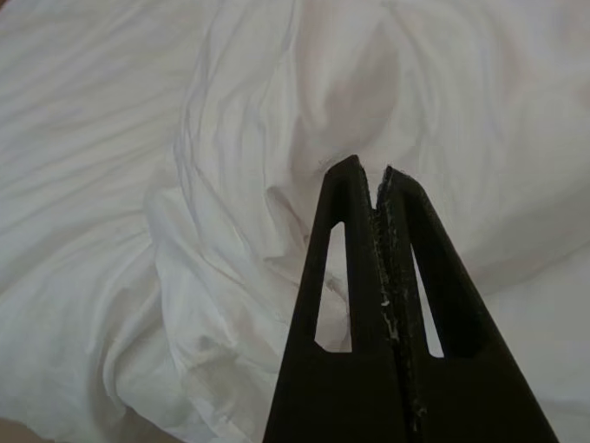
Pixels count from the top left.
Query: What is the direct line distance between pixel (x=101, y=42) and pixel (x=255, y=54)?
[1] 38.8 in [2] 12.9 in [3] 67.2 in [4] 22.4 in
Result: 4
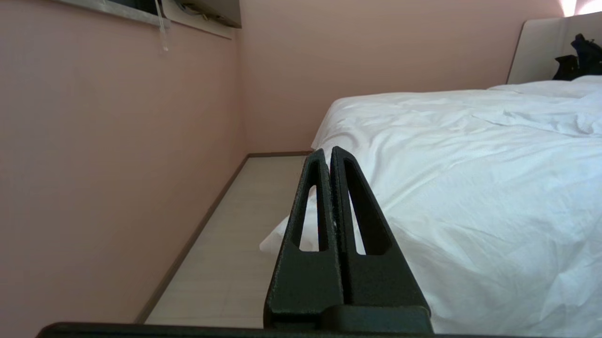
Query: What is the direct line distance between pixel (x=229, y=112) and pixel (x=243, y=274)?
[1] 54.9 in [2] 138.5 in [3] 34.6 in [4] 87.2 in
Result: 1
